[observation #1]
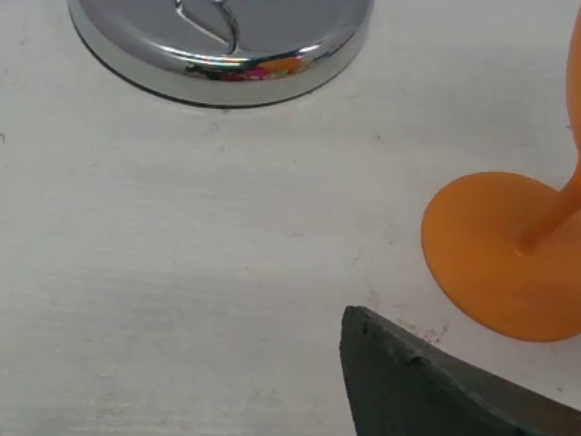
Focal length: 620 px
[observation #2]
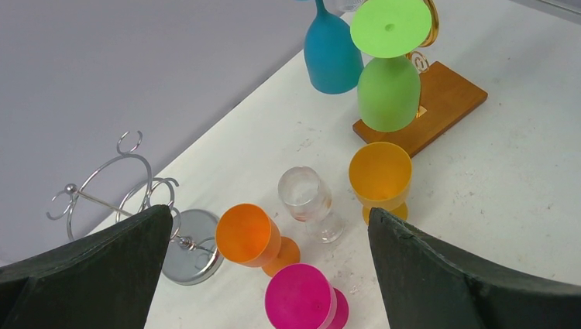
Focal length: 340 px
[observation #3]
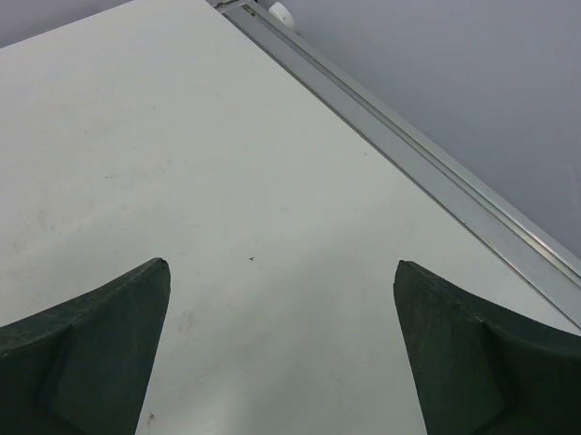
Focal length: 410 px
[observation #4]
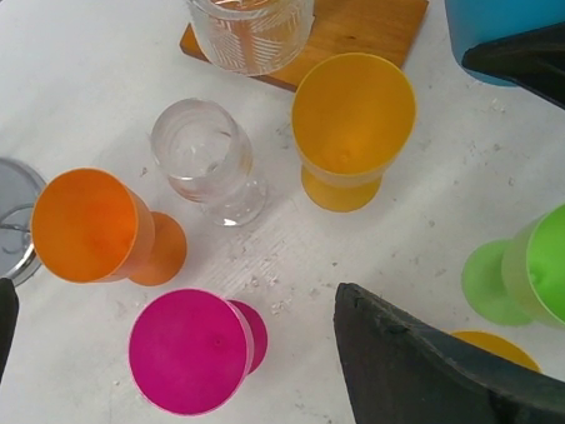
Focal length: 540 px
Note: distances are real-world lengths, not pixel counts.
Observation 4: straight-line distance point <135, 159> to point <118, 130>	38 millimeters.
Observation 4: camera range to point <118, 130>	557 millimeters.
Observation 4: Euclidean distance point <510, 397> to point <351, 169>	300 millimeters.
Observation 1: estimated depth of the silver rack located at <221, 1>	282 millimeters.
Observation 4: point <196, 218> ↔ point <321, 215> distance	122 millimeters.
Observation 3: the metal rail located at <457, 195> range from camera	296 millimeters.
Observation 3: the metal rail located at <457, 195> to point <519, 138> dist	60 millimeters.
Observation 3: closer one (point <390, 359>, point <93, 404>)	Point <93, 404>.
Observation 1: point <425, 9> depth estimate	332 millimeters.
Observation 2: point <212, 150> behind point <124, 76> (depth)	159 millimeters.
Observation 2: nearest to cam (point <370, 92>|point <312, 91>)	Point <370, 92>.
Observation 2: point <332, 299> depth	400 millimeters.
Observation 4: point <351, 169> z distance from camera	372 millimeters.
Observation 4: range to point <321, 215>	530 millimeters.
